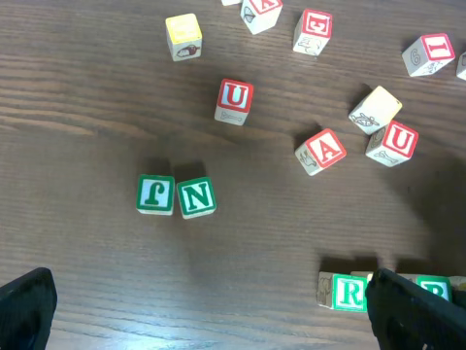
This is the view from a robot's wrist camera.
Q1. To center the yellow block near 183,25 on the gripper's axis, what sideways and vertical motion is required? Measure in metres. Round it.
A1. 0.02 metres left and 0.07 metres up

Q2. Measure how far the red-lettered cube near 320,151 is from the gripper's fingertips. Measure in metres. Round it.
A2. about 0.22 metres

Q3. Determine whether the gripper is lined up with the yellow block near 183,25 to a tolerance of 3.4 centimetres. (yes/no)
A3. no

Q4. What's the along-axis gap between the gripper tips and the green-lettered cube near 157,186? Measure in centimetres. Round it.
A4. about 17 centimetres

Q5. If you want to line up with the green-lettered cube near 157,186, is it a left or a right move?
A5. left

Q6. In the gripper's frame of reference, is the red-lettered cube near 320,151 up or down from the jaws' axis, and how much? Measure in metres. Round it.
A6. 0.03 metres down

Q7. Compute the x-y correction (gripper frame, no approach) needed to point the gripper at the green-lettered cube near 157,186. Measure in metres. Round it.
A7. 0.04 metres left and 0.05 metres down

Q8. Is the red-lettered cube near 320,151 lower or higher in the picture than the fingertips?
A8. higher

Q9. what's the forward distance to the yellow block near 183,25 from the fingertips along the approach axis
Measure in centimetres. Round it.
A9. about 27 centimetres

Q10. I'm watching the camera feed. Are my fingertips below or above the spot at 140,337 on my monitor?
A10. above

